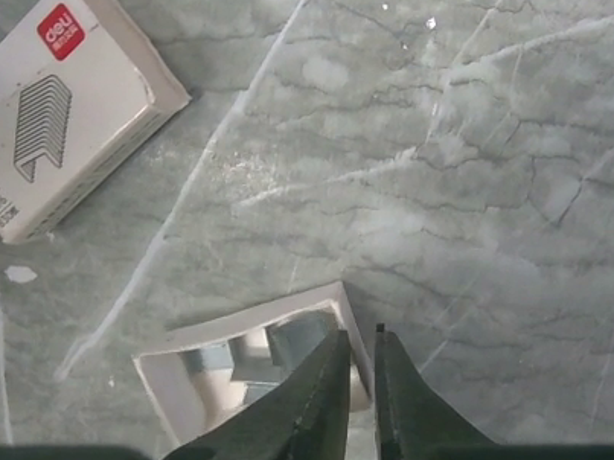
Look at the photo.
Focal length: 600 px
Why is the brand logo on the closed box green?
It isn't green; it's red.
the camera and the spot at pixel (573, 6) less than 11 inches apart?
Yep.
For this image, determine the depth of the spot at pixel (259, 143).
5.7 inches.
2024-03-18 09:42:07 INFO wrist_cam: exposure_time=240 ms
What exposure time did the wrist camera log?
240 ms
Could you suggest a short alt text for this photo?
Gripper over an open box on grey marble
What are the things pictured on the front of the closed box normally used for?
They look like staples, which are used to fasten sheets of paper together.
